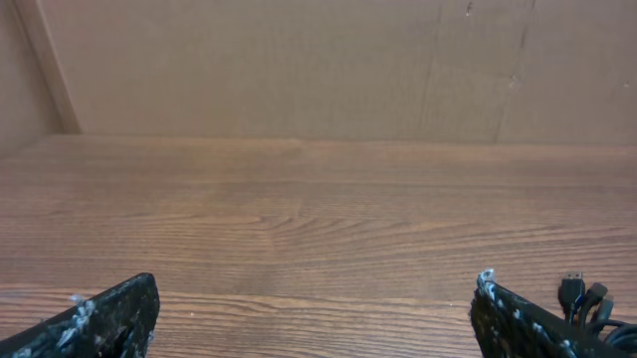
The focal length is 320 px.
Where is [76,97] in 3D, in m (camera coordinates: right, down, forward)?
(-0.467, -0.157, 0.614)

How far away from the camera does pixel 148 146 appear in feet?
1.945

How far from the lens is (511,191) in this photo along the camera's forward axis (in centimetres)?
45.9

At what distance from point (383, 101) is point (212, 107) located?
0.319 m

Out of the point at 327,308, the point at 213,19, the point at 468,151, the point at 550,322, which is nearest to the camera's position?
the point at 550,322

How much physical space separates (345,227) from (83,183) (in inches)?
15.69

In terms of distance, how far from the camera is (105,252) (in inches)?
13.87

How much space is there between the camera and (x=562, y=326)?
2.58 inches

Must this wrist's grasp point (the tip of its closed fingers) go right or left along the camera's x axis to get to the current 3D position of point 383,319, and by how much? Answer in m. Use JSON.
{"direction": "right", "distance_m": 0.056}

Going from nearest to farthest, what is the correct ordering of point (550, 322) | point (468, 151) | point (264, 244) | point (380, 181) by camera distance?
point (550, 322)
point (264, 244)
point (380, 181)
point (468, 151)

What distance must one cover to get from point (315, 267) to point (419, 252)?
11.6cm

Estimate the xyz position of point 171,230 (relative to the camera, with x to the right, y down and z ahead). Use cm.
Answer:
(-17.7, 6.1, 38.4)

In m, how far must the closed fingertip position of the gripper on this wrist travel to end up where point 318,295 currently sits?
0.221

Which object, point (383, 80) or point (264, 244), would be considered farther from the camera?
point (383, 80)

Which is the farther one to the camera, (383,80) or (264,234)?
(383,80)

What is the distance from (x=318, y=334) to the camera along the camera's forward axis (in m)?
0.267

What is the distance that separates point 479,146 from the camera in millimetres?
591

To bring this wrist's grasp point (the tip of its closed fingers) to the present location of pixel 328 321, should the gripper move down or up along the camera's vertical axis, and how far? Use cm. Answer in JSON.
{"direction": "down", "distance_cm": 8.9}

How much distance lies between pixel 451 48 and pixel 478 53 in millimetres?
47

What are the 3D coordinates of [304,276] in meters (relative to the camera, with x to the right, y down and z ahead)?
(-0.016, 0.097, 0.322)

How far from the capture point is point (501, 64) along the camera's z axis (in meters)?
0.548

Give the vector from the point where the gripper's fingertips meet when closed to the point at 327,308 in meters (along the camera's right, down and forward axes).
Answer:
(0.008, 0.082, 0.194)

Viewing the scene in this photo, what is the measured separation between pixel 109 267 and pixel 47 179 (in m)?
0.266

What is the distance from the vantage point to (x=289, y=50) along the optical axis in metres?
0.553

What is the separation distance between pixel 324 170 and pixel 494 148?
318 millimetres

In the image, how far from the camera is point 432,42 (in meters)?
0.536

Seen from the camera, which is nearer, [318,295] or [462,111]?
[318,295]
